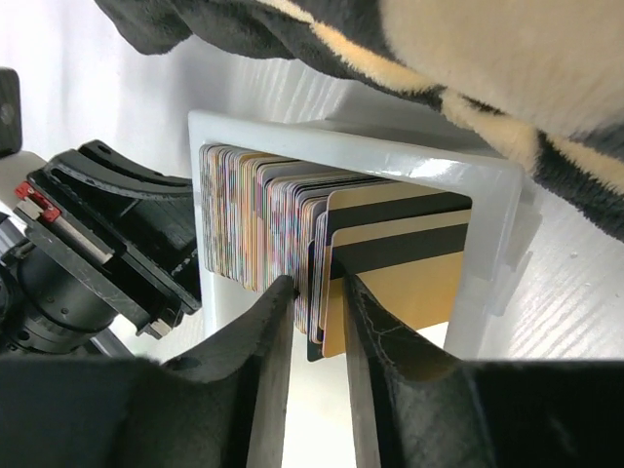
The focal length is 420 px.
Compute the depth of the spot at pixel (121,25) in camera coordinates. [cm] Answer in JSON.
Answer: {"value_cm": 19.3}
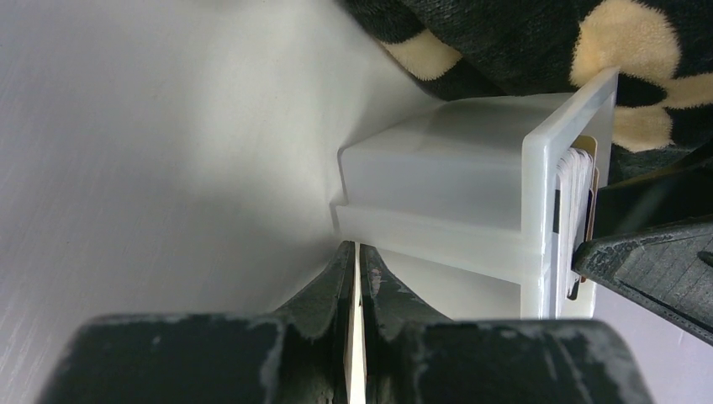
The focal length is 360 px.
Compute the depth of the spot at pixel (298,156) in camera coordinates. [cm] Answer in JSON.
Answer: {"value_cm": 12.9}
